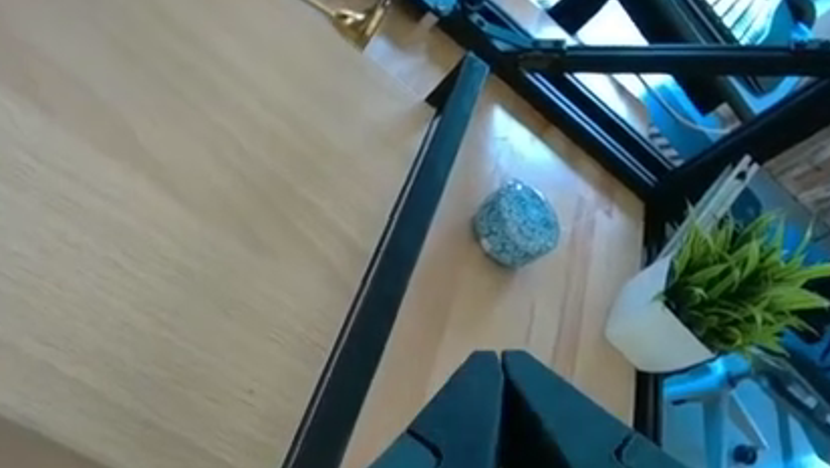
Prompt: Estimate the distance from the fingertips to the plant @ <732, 273>. Round it. Use a full sentence.
Response: The separation between the fingertips and the plant @ <732, 273> measures 16 in.

Prompt: how far do the fingers have to go forward to get to the blue-grey ball @ <516, 224>
Round it. Use a full sentence.
Response: The forward distance from the fingertips along the gripper's pointing direction to the blue-grey ball @ <516, 224> is 14 in.

Prompt: Which direction, left or right, aligns the end effector with the blue-grey ball @ <516, 224>? Use a full sentence.
Response: With respect to the fingers, the blue-grey ball @ <516, 224> is located on the right.

